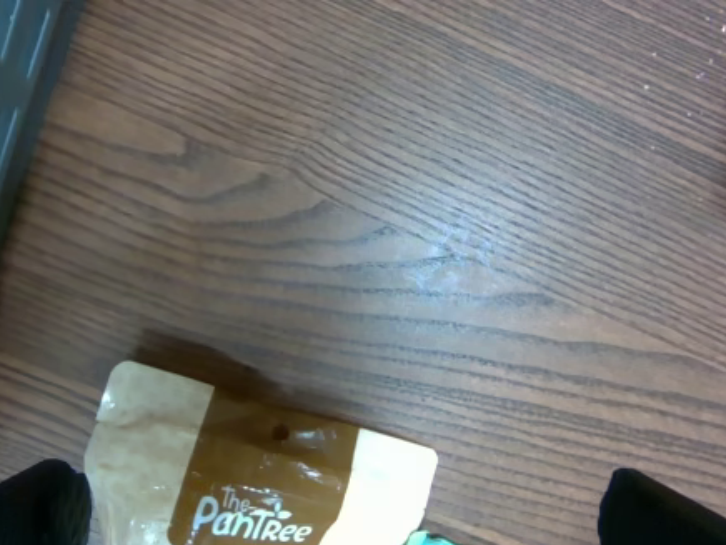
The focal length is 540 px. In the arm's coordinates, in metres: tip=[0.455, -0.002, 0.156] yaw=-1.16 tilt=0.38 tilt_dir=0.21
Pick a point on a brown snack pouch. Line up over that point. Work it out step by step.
Brown snack pouch: at (260, 499)
Spot straight below the gripper: (309, 345)
Gap right in the image ≈ -0.021 m
Gap up in the image ≈ -0.061 m
Image right, in the arm's axes = (cos(yaw), sin(yaw)) = (cos(-1.16), sin(-1.16)) = (0.399, -0.917)
Image up, in the arm's axes = (-sin(yaw), cos(yaw)) = (0.917, 0.399)
Move = gap right × image right + gap up × image up = -0.021 × (0.399, -0.917) + (-0.061) × (0.917, 0.399) = (-0.064, -0.005) m
New position = tip + move = (0.455, -0.002) + (-0.064, -0.005) = (0.391, -0.007) m
Length of the move = √((-0.064)² + (-0.005)²) = 0.064 m
Already lined up (within 0.02 m)? 0.064 ≥ 0.02, so no
